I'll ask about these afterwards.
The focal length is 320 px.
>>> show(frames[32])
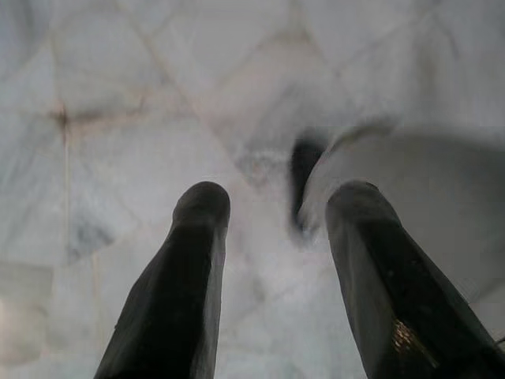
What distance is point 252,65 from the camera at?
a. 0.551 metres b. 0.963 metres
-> a.
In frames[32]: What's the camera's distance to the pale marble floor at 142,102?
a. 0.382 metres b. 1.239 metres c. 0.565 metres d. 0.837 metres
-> c.
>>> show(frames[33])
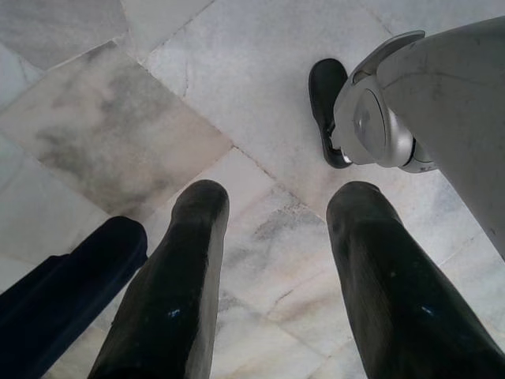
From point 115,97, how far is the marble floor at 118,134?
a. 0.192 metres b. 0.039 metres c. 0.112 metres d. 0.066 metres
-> d.
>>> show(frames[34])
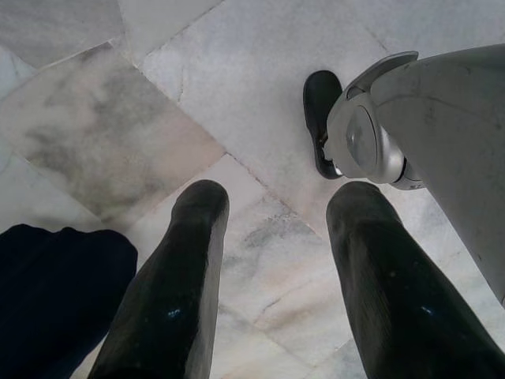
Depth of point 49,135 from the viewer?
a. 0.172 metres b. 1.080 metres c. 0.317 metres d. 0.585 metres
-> d.
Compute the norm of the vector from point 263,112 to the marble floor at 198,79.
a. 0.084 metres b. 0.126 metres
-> b.
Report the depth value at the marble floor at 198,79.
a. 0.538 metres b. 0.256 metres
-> a.
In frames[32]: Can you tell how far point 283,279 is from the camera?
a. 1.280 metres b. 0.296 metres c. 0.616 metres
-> c.
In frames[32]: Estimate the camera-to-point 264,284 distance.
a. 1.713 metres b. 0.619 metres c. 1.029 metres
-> b.
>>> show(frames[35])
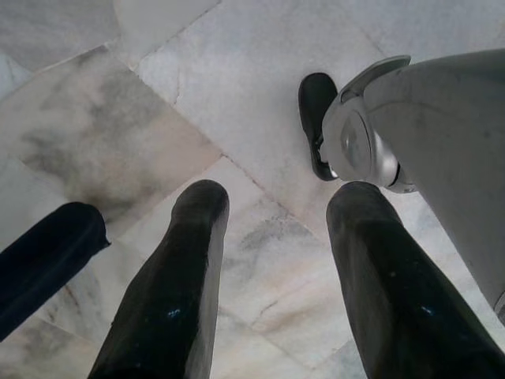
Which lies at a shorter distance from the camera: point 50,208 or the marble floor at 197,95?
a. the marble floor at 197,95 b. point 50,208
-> a.
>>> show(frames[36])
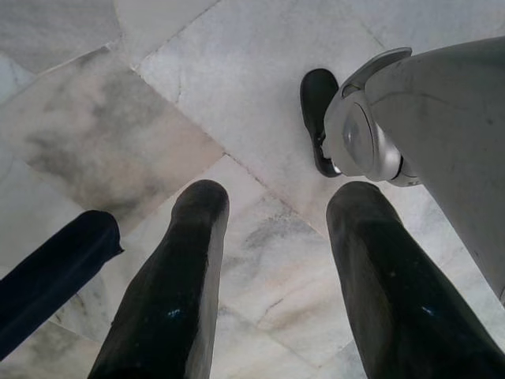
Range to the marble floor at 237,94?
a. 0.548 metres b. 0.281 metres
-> a.
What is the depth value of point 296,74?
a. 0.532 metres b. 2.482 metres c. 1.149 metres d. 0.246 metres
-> a.
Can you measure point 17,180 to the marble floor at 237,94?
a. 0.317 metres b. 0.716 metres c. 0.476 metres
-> c.
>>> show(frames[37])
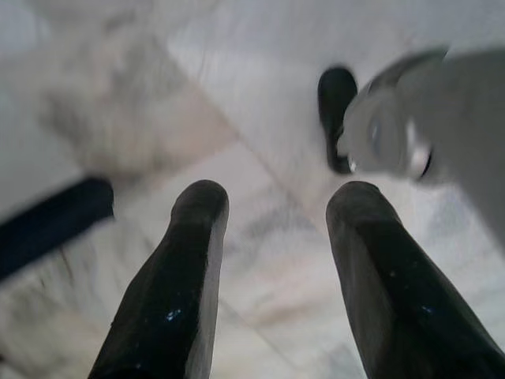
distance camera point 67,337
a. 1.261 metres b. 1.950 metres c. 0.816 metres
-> c.
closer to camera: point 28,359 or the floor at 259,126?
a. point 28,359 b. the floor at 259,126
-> b.
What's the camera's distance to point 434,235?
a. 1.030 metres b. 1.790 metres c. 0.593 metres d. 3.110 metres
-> c.
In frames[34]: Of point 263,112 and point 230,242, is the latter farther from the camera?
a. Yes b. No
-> a.
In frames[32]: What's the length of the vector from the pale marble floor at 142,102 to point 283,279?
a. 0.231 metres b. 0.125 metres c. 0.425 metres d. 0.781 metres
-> c.
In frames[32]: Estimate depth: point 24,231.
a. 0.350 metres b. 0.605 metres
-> b.
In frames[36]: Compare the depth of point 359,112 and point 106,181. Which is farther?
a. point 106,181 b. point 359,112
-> a.
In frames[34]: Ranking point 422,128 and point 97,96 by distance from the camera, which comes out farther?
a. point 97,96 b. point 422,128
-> a.
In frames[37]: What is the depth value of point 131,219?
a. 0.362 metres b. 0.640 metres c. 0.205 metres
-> b.
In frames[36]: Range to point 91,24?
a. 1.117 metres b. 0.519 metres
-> b.
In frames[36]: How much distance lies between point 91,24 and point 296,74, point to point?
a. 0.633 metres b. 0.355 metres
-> b.
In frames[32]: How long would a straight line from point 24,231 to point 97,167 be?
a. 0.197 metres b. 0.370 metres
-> a.
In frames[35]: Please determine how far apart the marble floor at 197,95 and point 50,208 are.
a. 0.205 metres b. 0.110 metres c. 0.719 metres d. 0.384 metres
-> d.
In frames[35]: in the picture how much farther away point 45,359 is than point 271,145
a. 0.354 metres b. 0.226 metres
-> b.
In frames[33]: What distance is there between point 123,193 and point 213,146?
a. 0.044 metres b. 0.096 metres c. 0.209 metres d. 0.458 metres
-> c.
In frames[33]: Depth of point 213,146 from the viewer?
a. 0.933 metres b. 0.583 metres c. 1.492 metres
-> b.
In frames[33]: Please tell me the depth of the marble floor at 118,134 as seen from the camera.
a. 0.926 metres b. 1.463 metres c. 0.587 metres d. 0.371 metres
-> c.
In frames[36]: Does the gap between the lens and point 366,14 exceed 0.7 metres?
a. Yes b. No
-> b.
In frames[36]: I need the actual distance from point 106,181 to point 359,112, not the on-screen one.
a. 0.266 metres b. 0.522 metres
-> b.
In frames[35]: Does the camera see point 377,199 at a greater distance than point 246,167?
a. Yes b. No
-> b.
